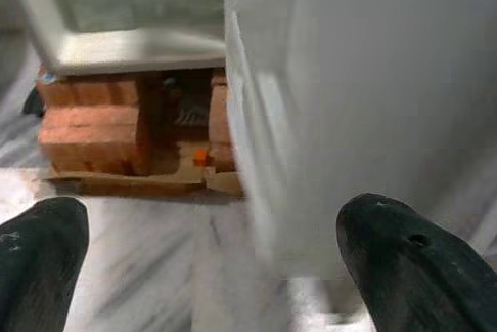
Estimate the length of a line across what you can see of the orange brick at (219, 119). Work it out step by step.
True size ≈ 10.3 cm
Edge pixels: (219, 86), (219, 143)
Apparent size = 143 - 86 = 57 px
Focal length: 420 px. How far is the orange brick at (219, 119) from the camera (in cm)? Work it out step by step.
Depth = focal length · true size / apparent size = 420 · 10.3 / 57 = 75.9 cm
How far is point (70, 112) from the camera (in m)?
0.832
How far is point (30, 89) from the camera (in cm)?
105.9
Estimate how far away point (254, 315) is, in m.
0.731
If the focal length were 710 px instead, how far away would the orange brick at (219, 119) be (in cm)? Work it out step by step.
Depth = focal length · true size / apparent size = 710 · 10.3 / 57 = 128.3 cm
